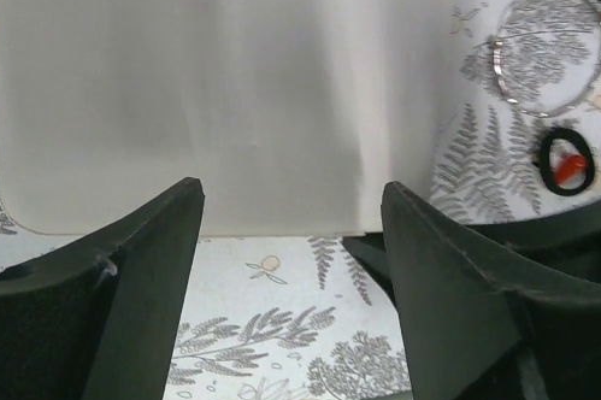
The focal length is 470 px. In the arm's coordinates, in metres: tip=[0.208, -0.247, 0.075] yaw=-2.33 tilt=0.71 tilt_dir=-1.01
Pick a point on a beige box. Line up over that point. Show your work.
Beige box: at (211, 68)
Where the gripper would land: (275, 175)
Offset right in the image ~ -0.022 m
Offset up in the image ~ 0.039 m
Image right, in the arm's axes = (cos(yaw), sin(yaw)) = (cos(-2.33), sin(-2.33)) = (-0.688, -0.725)
Image up, in the arm's axes = (-sin(yaw), cos(yaw)) = (0.725, -0.688)
Move = offset right * image right + offset up * image up = -0.022 * (-0.688, -0.725) + 0.039 * (0.725, -0.688) = (0.043, -0.011) m
Goal = tip + move = (0.208, -0.247) + (0.043, -0.011) = (0.251, -0.258) m
Length of the move = sqrt(0.043**2 + (-0.011)**2) = 0.044 m
Lined up before the move (within 0.02 m)? 0.044 >= 0.02, so no
